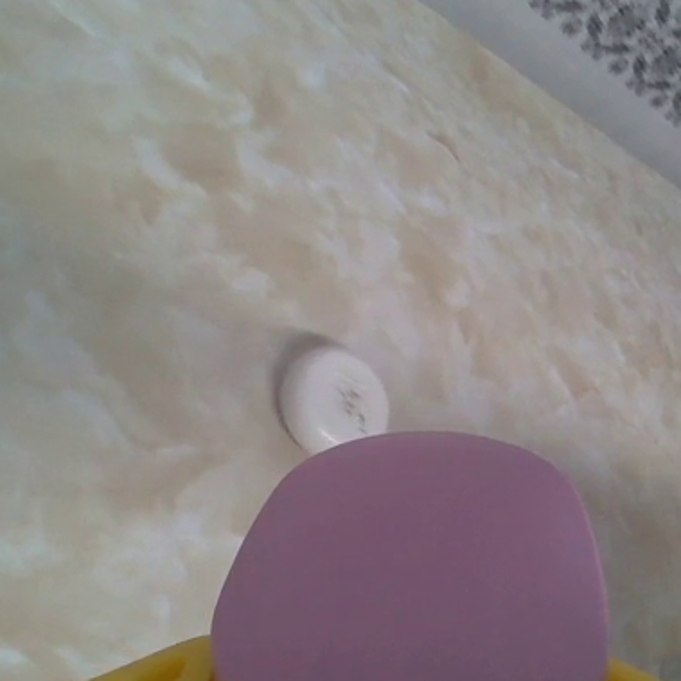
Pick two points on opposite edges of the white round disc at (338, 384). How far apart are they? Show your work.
Actual size ≈ 4.5 cm
Endpoints: (276, 404), (374, 373)
Apparent size = √((374 − 276)² + (404 − 373)²) = 103 px
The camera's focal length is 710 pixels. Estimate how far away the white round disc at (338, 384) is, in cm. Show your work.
Depth = focal length × actual size ÷ apparent size = 710 × 4.5 ÷ 103 = 31.0 cm
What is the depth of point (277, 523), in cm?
7.9
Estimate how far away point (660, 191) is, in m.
0.633
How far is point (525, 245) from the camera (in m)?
0.455
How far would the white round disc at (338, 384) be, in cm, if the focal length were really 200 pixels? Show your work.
Depth = focal length × actual size ÷ apparent size = 200 × 4.5 ÷ 103 = 8.7 cm
